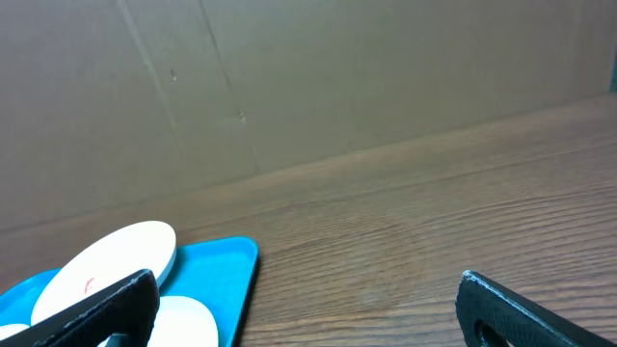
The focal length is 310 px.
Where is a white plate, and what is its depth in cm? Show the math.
Location: (136, 249)
Edge pixels: (47, 285), (174, 246)
Size in the image = sqrt((174 - 47)**2 + (285 - 246)**2) = 133 px
Real size ~ 18.9 cm
Depth = focal length * real size / size in the image = 310 * 18.9 / 133 = 44.1 cm
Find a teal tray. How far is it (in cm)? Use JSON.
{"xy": [213, 275], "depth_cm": 39.6}
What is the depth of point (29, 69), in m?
0.595
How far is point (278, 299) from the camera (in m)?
0.336
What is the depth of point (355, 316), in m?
0.290
